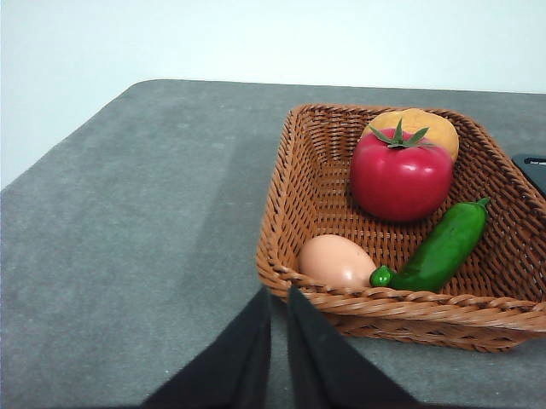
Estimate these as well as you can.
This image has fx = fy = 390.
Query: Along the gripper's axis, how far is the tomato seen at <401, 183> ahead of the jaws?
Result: 179 millimeters
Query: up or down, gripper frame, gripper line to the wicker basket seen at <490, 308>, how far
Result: Down 45 millimeters
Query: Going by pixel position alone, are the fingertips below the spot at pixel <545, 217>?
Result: Yes
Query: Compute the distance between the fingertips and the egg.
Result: 123 millimeters
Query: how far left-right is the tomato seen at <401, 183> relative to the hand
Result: Right 92 millimeters
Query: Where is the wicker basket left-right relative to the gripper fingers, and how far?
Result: Right 104 millimeters
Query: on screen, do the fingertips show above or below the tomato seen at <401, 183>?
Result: Below
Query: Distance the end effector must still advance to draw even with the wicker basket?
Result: 58 millimeters
